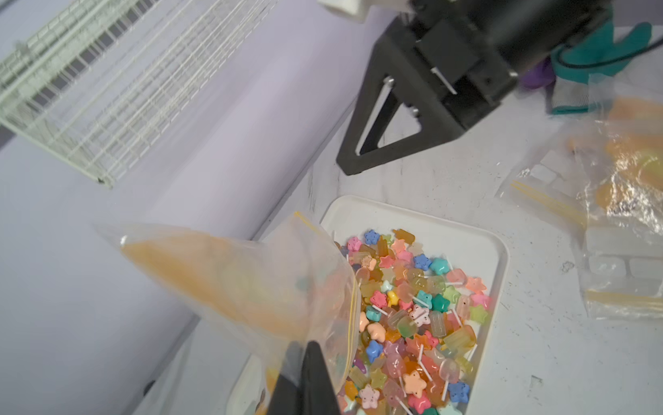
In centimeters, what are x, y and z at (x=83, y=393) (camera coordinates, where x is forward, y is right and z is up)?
(39.7, -39.4, -27.7)

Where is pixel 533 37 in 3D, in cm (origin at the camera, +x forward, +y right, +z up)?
(14.0, 9.6, 7.7)

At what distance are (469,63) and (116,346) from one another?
57.3 cm

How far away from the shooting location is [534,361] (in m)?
0.31

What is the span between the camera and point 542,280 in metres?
0.35

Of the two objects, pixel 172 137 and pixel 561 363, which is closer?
pixel 561 363

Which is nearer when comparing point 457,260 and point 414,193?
point 457,260

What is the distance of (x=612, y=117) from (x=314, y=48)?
0.47 metres

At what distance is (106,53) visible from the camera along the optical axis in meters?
0.29

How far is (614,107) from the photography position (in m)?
0.41

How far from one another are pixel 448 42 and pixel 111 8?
13.78 inches

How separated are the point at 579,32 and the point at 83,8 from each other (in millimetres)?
409

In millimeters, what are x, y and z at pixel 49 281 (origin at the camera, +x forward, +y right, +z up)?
(323, -371, -91)

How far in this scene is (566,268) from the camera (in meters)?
0.35

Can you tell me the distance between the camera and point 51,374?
35.5cm

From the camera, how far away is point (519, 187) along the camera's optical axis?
0.41 meters

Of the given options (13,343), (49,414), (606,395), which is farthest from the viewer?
(49,414)

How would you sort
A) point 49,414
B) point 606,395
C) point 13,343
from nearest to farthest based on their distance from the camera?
point 606,395, point 13,343, point 49,414

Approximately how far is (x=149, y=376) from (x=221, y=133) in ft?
1.43

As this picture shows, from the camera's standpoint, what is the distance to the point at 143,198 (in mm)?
380

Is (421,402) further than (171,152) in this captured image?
No

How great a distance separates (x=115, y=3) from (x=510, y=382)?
1.886ft

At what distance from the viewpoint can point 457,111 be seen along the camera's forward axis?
158 mm
